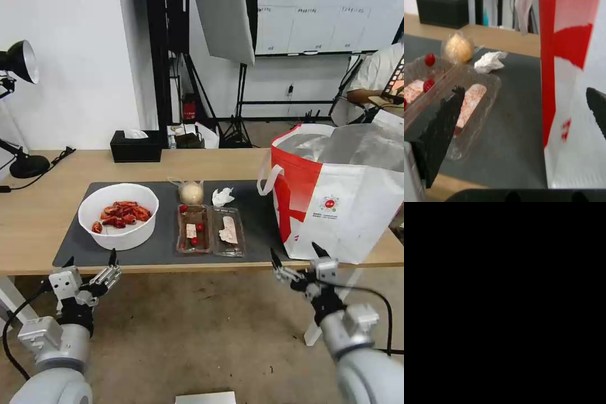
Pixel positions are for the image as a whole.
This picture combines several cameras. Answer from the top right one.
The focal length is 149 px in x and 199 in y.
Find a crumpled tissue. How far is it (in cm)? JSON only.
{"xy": [490, 62], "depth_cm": 40.5}
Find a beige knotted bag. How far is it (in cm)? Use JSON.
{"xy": [457, 48], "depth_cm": 42.2}
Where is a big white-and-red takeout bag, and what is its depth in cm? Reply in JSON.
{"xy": [605, 73], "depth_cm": 14.4}
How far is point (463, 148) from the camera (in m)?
0.235
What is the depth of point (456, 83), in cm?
35.4
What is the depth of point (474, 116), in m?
0.288
